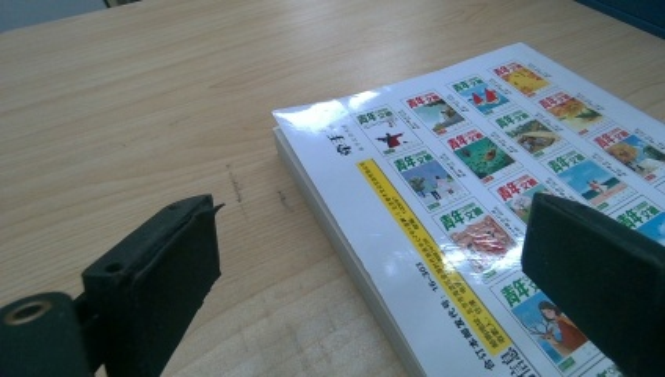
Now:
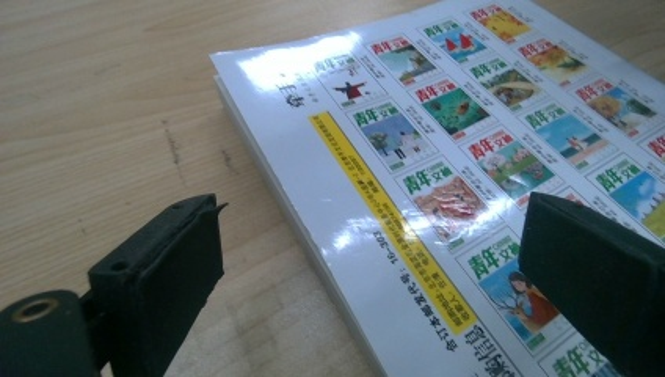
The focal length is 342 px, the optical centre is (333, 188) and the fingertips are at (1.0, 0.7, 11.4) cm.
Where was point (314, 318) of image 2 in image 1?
[363, 339]
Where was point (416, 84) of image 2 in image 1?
[448, 133]
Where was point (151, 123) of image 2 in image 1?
[217, 166]
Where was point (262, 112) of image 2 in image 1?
[317, 159]
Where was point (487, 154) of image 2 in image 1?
[514, 196]
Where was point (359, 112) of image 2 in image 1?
[399, 159]
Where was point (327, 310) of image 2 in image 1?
[374, 332]
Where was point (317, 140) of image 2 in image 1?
[364, 183]
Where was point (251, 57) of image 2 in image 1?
[304, 111]
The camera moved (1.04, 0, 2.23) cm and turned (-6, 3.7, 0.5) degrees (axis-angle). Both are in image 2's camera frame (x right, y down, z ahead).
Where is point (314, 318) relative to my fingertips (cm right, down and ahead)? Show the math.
Same point in image 1: (363, 339)
Lens distortion: small
Corrected for the turn = (363, 339) rotated by (6, -3.7, -0.5) degrees = (341, 297)
Parallax in x = 341 − 314 = 27 px
Pixels from centre = 341 − 333 = 8 px
Depth = (focal length × move right − pixels from centre × move ahead) / parallax = (342 × 1.04 − 8 × 2.23) / 27 = (355.68 − 17.84) / 27 = 337.84 / 27 = 12.5 cm
Right of the camera = (x − centre x) × depth / focal length = (314 − 333) × 12.5 / 342 = -0.7 cm
Down from the camera = (y − centre y) × depth / focal length = (318 − 188) × 12.5 / 342 = 4.8 cm
From the fingertips = (right, down, depth) − fingertips = (-0.7, 4.8, 12.5) − (1.0, 0.7, 11.4) = (-1.7, 4.1, 1.1) cm
Between the fingers? no
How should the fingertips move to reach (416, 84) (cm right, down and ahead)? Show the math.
Same point in image 1: (448, 133)
Lens distortion: small, but the parallax is too slight for a reliable depth
Estimated depth ≈ 15.7 cm
Right of the camera = (x − centre x) × depth / focal length = (416 − 333) × 15.7 / 342 = 3.8 cm
Down from the camera = (y − centre y) × depth / focal length = (84 − 188) × 15.7 / 342 = -4.8 cm
From the fingertips = (right, down, depth) − fingertips = (3.8, -4.8, 15.7) − (1.0, 0.7, 11.4) = (2.8, -5.5, 4.3) cm
Between the fingers? no
